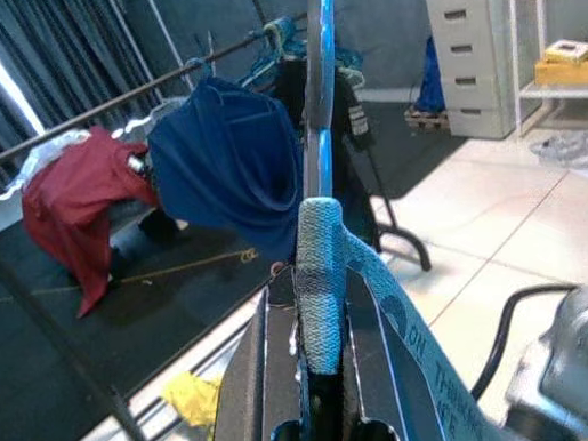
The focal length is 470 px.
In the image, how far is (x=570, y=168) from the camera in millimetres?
1485

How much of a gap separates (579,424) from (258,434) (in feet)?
1.188

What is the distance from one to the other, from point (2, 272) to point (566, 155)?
1637 millimetres

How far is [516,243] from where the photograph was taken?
4.260 feet

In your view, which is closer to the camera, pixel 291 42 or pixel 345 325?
pixel 345 325

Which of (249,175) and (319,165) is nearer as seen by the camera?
(319,165)

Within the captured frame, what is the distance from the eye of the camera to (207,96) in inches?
37.08

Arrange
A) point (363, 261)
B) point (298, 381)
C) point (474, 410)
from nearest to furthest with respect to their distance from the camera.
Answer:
point (298, 381)
point (363, 261)
point (474, 410)

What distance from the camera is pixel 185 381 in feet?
3.603

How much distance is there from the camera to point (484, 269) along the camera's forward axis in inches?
49.81

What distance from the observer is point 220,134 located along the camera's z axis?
1009mm

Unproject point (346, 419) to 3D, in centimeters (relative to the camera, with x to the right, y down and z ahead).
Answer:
(0.8, 2.9, 7.0)

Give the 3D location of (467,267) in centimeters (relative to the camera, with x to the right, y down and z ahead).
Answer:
(47.4, 12.8, 128.3)

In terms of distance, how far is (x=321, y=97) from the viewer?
0.303ft

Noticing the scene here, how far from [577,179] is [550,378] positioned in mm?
1296

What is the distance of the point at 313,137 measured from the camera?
0.300ft

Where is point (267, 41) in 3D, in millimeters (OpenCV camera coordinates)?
(-56, -384, 974)

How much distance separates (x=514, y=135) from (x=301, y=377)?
1.891 meters

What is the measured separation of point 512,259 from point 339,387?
1316 mm

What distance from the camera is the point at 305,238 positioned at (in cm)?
8.5

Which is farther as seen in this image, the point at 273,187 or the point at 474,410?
the point at 273,187

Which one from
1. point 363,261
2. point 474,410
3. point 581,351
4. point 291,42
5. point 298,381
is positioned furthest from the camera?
point 291,42
